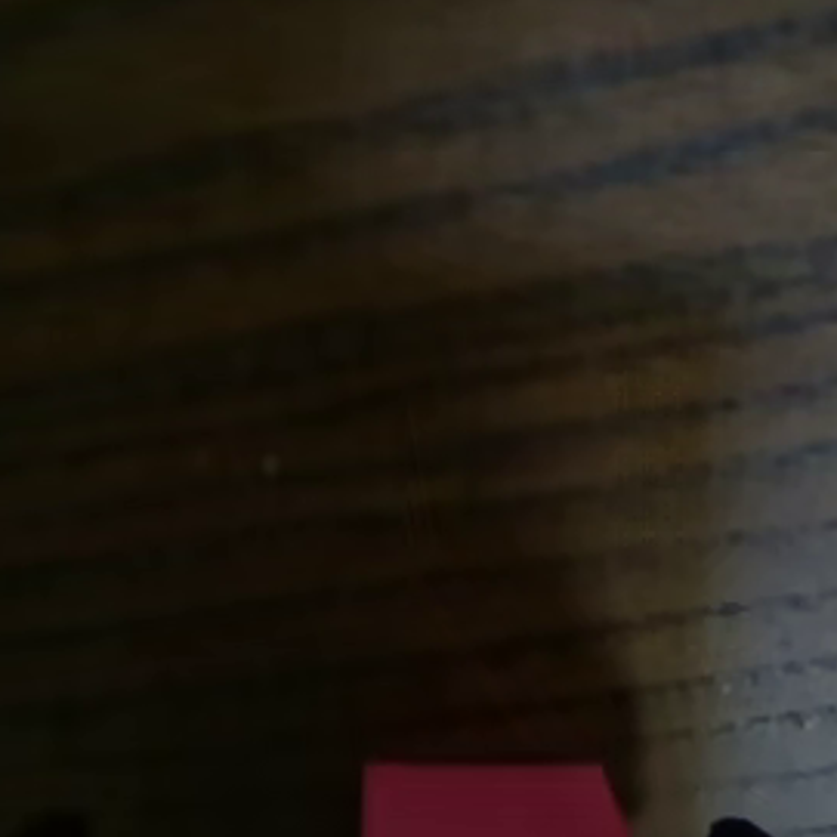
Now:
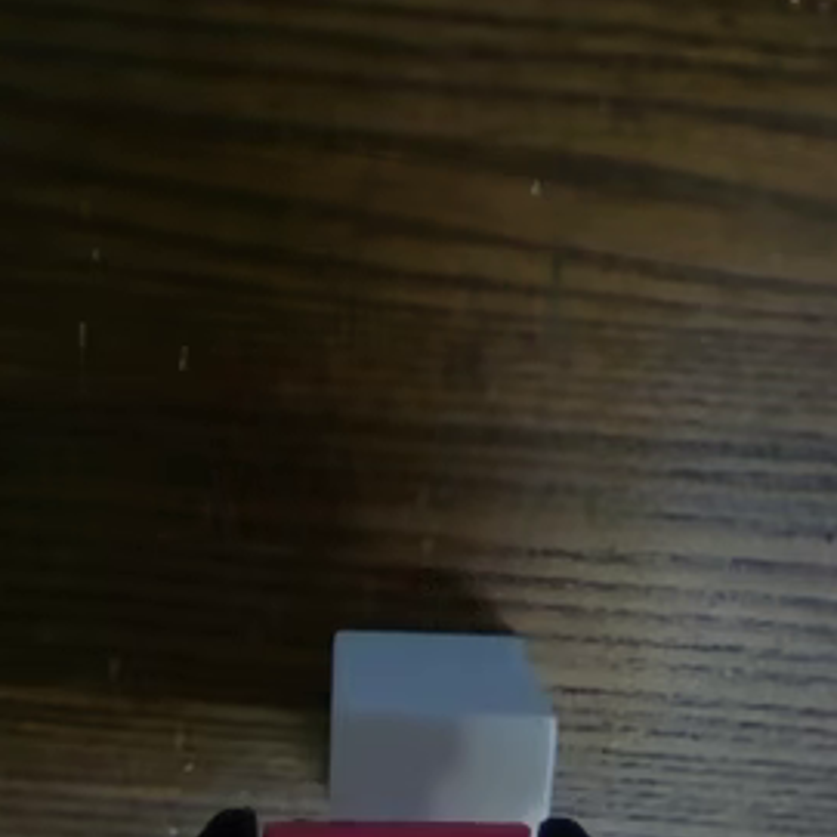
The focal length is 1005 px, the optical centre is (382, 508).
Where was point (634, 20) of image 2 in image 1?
out of view
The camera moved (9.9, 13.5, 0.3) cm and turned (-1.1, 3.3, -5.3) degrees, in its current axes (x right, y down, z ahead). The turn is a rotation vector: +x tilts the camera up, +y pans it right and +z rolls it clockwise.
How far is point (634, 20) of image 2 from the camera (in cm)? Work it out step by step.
Match in image 1: out of view, so can't triangulate
Estimated depth ≈ 12.2 cm
